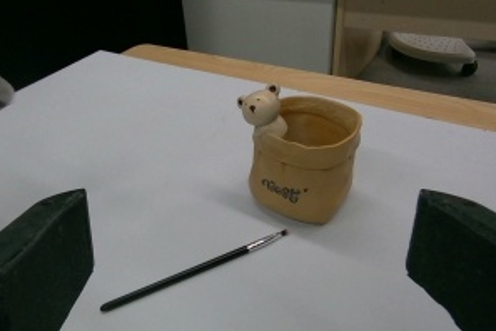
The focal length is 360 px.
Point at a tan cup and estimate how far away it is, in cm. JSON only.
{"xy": [304, 161], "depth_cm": 24.9}
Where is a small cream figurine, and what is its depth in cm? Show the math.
Location: (259, 104)
Edge pixels: (257, 91), (275, 134)
Span in the image = √((275 - 257)² + (134 - 91)²) = 47 px
Physical span ≈ 3.3 cm
Distance from the camera = focal length × physical span / span in the image = 360 × 3.3 / 47 = 25.3 cm
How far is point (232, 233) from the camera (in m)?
0.293
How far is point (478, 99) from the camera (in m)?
1.496
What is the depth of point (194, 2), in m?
1.683
